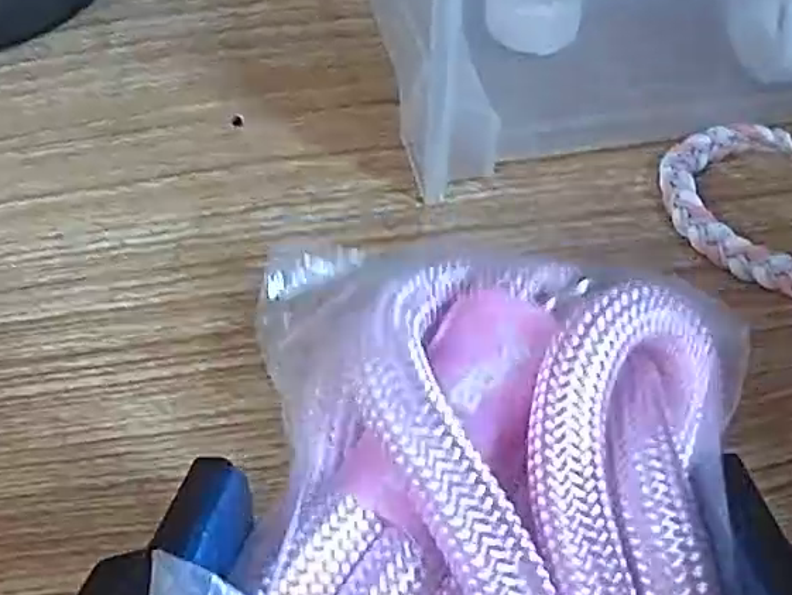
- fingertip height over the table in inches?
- The tips are 0.8 inches up.
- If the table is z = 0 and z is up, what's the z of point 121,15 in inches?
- It's 0.0 inches up.
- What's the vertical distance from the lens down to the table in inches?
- It's 5.6 inches up.
